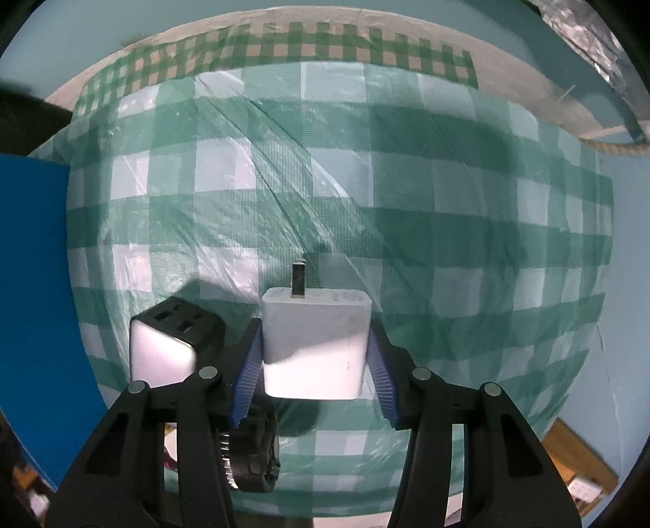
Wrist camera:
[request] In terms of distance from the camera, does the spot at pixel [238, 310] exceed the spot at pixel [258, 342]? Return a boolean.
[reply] true
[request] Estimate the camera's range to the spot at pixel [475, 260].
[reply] The depth is 123 mm.
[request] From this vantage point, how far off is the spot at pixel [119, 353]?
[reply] About 133 mm from the camera.
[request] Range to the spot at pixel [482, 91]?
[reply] About 106 mm.
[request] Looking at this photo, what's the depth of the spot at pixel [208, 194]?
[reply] Somewhere near 120 mm.
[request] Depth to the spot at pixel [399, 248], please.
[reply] The camera is 123 mm from the spot at pixel [399, 248].
